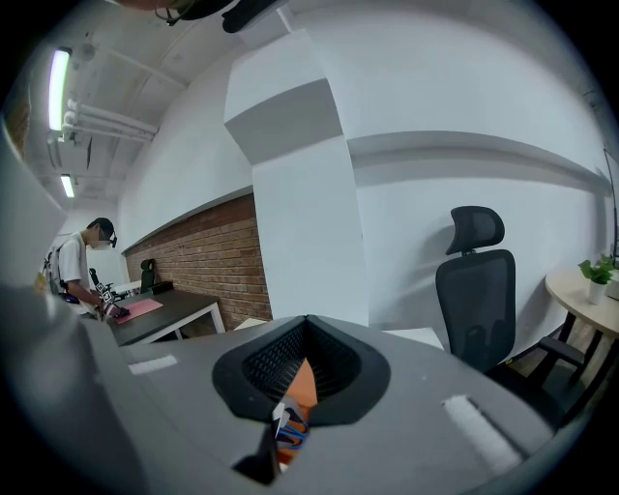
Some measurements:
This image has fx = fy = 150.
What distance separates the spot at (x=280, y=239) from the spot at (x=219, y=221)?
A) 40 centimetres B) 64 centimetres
B

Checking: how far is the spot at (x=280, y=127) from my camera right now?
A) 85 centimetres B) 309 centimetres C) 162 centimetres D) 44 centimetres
D

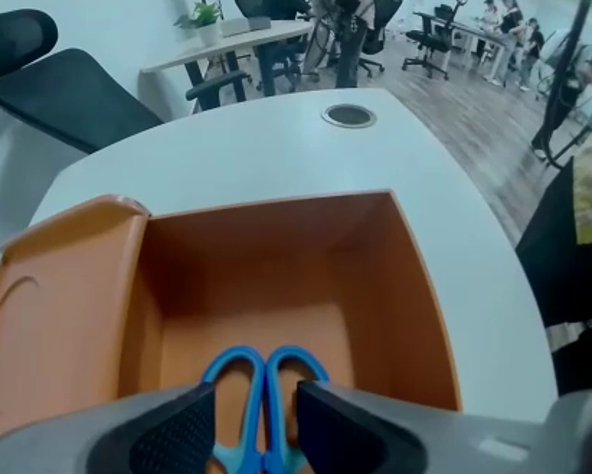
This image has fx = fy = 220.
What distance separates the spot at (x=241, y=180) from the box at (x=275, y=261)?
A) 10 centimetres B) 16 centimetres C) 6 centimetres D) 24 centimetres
A

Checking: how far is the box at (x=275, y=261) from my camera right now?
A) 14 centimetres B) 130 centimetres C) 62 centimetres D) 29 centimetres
A

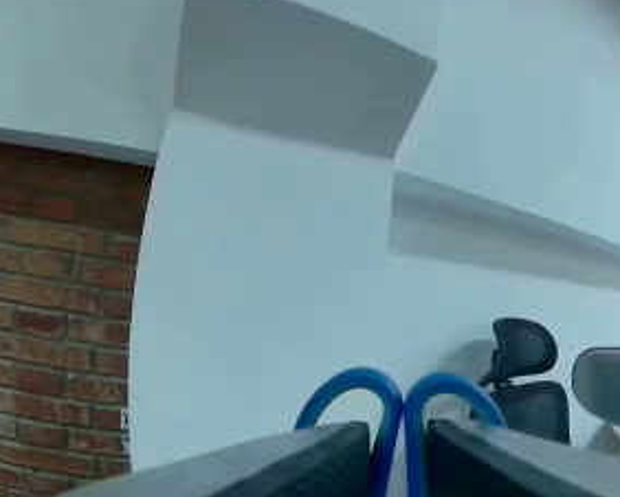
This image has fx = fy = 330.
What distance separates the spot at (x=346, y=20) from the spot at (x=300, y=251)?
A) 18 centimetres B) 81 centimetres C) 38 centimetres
C

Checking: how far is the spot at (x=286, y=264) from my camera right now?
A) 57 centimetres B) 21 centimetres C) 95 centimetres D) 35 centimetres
A

